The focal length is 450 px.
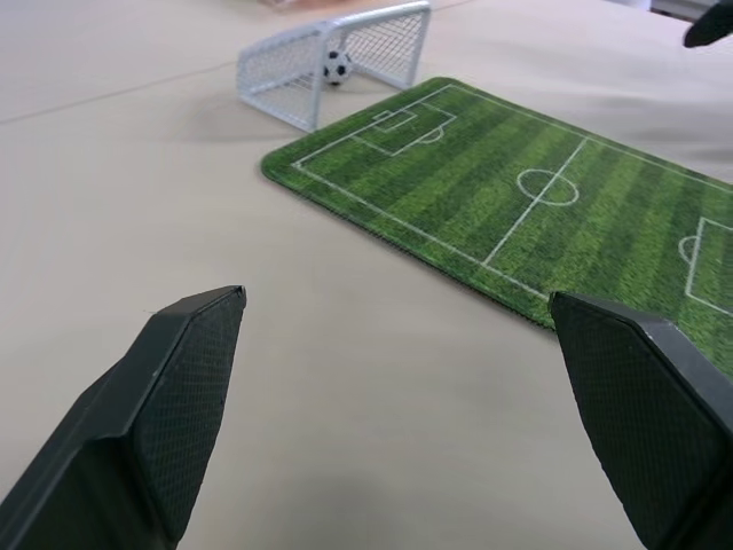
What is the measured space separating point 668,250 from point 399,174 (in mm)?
135

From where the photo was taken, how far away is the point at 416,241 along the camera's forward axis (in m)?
0.195

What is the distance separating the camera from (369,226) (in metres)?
0.201

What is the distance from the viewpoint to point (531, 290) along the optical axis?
18.1 centimetres

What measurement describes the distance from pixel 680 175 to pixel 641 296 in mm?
134

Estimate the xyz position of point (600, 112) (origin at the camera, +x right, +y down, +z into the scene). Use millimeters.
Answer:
(174, -122, 332)

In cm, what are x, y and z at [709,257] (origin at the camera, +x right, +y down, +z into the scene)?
(16.4, -0.9, 21.3)

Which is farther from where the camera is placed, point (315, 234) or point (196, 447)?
point (315, 234)

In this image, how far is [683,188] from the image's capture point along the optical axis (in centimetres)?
26.0

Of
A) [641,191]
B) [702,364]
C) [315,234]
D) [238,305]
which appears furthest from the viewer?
[641,191]

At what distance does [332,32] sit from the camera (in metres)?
0.233

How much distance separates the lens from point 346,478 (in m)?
0.108

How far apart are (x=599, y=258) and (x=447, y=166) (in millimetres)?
92

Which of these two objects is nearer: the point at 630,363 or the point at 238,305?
the point at 630,363

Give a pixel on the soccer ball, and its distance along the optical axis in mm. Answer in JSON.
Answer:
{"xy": [335, 65], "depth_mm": 296}

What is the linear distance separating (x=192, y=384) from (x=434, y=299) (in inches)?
4.65

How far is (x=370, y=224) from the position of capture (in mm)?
202

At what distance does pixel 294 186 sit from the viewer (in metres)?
0.219
